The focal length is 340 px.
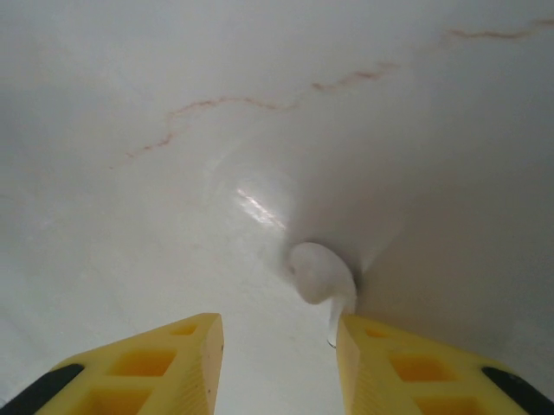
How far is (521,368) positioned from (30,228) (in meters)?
0.203

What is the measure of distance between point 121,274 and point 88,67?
82 mm

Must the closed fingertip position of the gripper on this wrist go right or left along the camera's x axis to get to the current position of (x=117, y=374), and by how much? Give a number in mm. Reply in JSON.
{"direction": "left", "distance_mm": 31}

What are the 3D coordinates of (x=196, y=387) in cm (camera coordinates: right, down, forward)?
(-1.6, 3.6, 6.8)

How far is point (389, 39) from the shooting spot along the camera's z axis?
0.068 m

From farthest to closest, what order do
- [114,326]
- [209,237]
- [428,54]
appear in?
[114,326] → [209,237] → [428,54]

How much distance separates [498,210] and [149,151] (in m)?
0.098

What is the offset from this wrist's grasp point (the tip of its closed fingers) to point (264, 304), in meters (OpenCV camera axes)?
(-0.005, -0.002, 0.017)

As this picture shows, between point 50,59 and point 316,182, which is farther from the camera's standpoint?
point 50,59

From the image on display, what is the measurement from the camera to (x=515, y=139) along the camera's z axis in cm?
6.4

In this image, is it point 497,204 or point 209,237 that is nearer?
point 497,204

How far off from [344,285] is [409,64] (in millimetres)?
55

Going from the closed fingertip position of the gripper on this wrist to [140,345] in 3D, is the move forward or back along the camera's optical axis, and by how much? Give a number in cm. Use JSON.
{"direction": "back", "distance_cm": 2.3}

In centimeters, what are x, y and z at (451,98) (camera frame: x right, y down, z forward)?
(3.5, -2.1, 6.7)

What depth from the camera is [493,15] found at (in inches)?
2.33

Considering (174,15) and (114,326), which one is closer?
(174,15)

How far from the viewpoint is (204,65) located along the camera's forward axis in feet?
0.294

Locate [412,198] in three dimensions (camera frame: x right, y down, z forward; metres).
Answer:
(0.031, -0.002, 0.077)

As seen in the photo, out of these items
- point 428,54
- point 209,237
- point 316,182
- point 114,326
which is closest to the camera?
point 428,54

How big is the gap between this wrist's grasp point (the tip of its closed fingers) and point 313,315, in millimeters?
13

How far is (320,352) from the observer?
0.107 meters

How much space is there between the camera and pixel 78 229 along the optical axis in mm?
148

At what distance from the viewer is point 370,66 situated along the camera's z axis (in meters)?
0.071

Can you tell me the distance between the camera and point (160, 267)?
0.425 feet

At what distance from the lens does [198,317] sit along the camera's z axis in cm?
8.5

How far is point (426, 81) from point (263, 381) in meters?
0.112

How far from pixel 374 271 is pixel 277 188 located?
0.110 feet
